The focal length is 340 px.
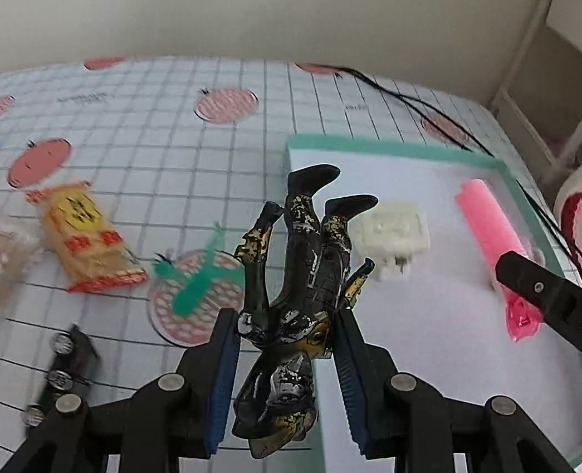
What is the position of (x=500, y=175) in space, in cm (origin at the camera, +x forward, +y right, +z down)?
(30.9, 22.1, -6.3)

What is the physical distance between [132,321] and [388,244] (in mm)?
171

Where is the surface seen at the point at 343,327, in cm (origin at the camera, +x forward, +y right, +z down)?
(10.5, 1.7, 2.9)

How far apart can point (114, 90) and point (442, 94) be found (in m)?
0.437

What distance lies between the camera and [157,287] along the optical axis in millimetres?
208

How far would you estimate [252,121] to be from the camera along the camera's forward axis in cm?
32.2

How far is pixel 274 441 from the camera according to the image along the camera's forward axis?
0.322ft

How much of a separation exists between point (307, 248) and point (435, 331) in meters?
0.148

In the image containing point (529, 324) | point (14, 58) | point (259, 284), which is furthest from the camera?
point (14, 58)

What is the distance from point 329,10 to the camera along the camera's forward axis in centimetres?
41.9

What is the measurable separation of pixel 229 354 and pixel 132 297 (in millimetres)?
131

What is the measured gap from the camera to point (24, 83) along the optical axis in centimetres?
33.3

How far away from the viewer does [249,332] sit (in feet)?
0.349

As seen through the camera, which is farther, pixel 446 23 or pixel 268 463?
pixel 446 23

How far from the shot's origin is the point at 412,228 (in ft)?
0.752

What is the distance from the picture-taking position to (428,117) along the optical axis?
1.257ft

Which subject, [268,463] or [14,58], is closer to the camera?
[268,463]

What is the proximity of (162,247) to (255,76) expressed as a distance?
0.254 m

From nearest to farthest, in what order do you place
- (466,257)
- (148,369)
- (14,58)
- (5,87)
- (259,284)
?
(259,284), (148,369), (466,257), (5,87), (14,58)

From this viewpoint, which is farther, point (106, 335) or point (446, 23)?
point (446, 23)

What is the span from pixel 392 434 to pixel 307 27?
0.518 m

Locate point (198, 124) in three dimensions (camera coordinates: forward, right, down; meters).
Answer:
(0.309, -0.089, -0.108)

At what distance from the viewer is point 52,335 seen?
173mm
